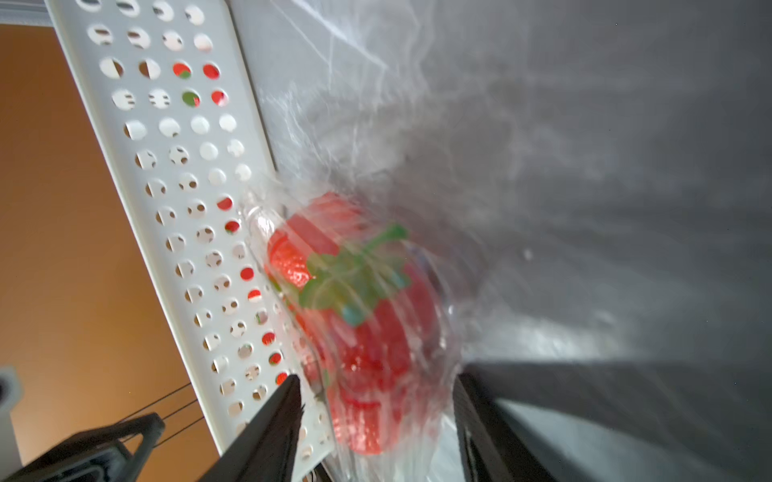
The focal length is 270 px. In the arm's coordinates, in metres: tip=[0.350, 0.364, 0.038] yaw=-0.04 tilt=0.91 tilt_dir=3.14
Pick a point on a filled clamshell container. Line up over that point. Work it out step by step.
Filled clamshell container: at (431, 300)
Going straight down, the gripper lands at: (380, 389)
Error right in the picture ≈ 0.002 m
Error up in the picture ≈ 0.029 m
Picture right, in the arm's axes = (cos(yaw), sin(yaw)) = (cos(-0.04), sin(-0.04)) = (0.999, -0.040)
Picture up, in the arm's axes = (-sin(yaw), cos(yaw)) = (0.040, 0.999)
Move = error right × picture right + error up × picture up = 0.002 × (0.999, -0.040) + 0.029 × (0.040, 0.999) = (0.003, 0.029) m
Target = tip + move = (0.350, 0.364) + (0.003, 0.029) = (0.353, 0.393) m
Length of the move = √(0.003² + 0.029²) = 0.029 m
Already lined up (within 0.02 m)? 0.029 ≥ 0.02, so no
